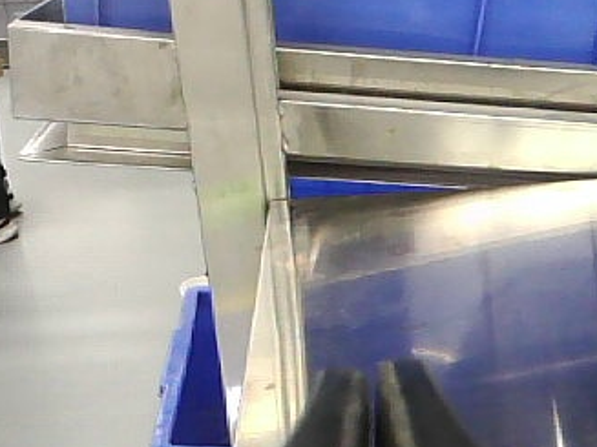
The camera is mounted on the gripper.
depth from camera for point <50, 261>
(in centimeters) A rough figure will do. Spell it out.
Answer: two hundred forty-nine centimetres
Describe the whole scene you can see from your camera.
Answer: A shiny metal frame with a vertical post and horizontal rails fills much of the view, with blue surfaces behind its upper part and a blue container at its lower left. On the right is a smooth, reflective surface with a bluish sheen. A plain grey floor lies to the left, with part of a shoe at the edge, and something dark and blurry is close to you at the bottom.
Tell me if the small blue bin seen at <194, 422> is beyond 60 centimetres from the camera.
Answer: yes
Hey, which is nearer the camera, point <504, 385> or point <46, 265>?
Answer: point <504, 385>
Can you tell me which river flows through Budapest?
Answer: The Danube
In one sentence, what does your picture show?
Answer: It shows a shiny metal frame with blue containers around it, standing on a grey floor.
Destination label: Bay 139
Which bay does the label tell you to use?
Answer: Bay 139
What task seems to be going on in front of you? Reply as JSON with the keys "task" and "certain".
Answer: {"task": "possibly handling items around a metal frame with blue containers; no object is clearly being held", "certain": false}
What's the z-distance of point <439, 416> from the camera, in centimeters? A rough figure will do. Spell it out.
Answer: ten centimetres
